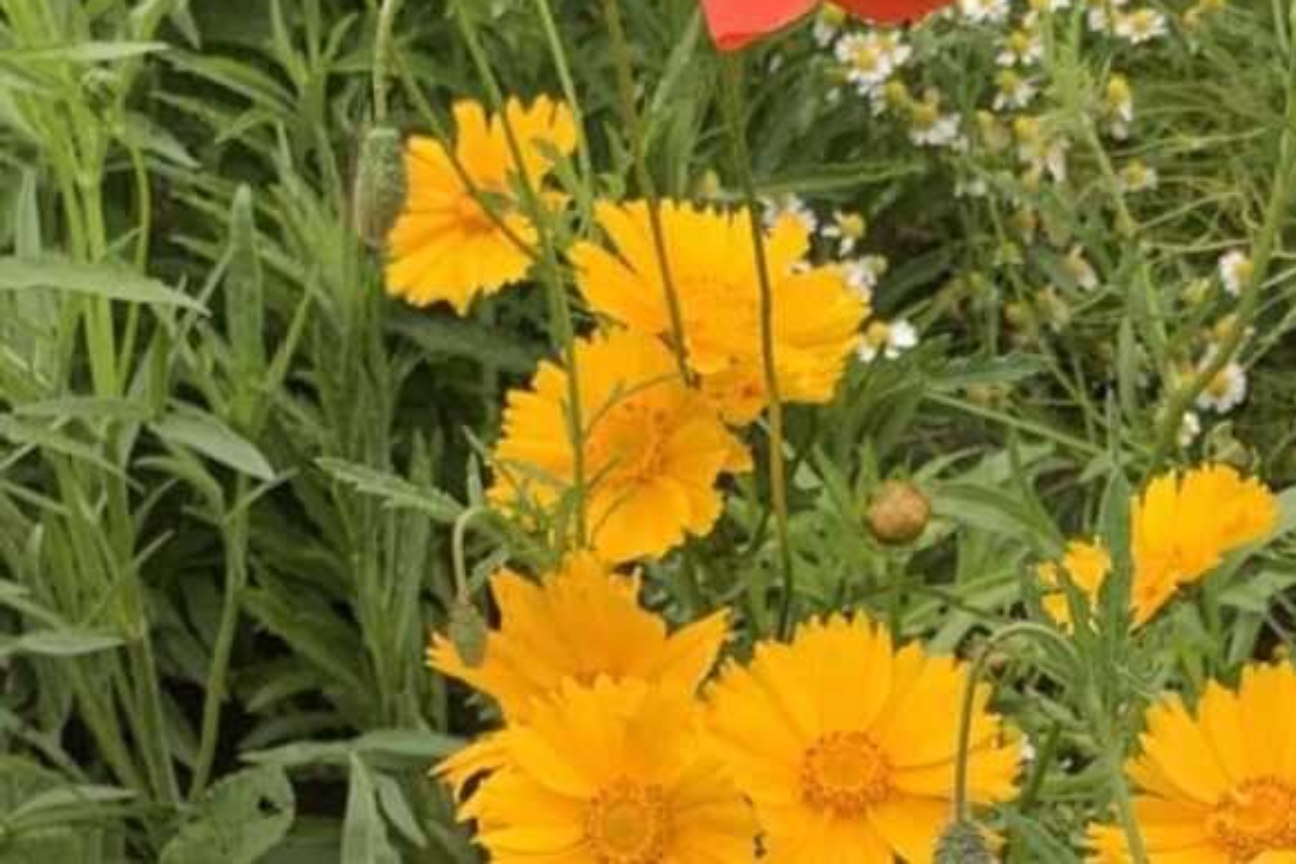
[INFO] the yellow coreopsis flower at (569, 648) distance from lens: 30.8 inches
[INFO] measured distance the poppy stem at (764, 327) to the yellow coreopsis flower at (569, 648): 2.7 inches
[INFO] the yellow coreopsis flower at (569, 648) size along longest axis: 2.1 inches
[INFO] the poppy stem at (764, 327) measured width: 0.1 inches
